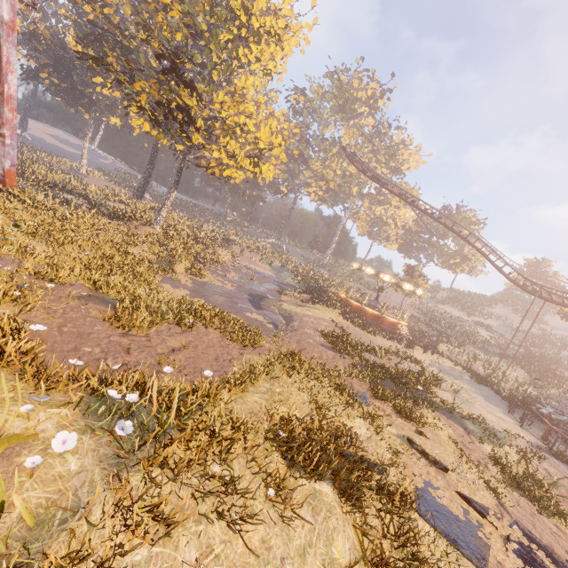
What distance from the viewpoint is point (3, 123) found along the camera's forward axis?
1512cm

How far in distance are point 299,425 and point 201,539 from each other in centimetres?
296

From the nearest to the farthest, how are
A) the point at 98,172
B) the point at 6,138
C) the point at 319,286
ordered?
1. the point at 6,138
2. the point at 319,286
3. the point at 98,172

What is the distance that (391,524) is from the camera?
5.52 metres

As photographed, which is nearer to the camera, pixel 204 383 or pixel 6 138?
pixel 204 383

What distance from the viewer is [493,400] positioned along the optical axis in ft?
61.1

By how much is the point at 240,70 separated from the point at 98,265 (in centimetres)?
1744

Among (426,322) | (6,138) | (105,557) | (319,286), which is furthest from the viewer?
(426,322)

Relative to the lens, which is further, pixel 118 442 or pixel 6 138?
pixel 6 138

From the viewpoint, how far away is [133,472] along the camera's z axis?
3850 millimetres

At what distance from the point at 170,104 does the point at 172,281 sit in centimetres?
1057

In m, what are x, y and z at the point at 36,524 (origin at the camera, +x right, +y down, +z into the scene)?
(-2.57, 2.50, 2.95)

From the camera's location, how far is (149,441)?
4.07m

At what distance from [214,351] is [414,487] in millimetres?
6454

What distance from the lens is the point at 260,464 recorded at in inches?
196

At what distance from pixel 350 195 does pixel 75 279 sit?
190 ft

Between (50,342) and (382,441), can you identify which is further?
(382,441)

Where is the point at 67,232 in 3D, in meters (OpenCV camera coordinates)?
(-11.75, -2.77, 15.44)

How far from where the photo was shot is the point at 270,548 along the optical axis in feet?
13.0

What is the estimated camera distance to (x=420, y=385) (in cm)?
1374

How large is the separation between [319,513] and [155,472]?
9.28 feet

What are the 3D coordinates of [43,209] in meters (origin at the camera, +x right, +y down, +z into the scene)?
(-14.09, -4.40, 16.67)

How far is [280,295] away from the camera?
25406 mm
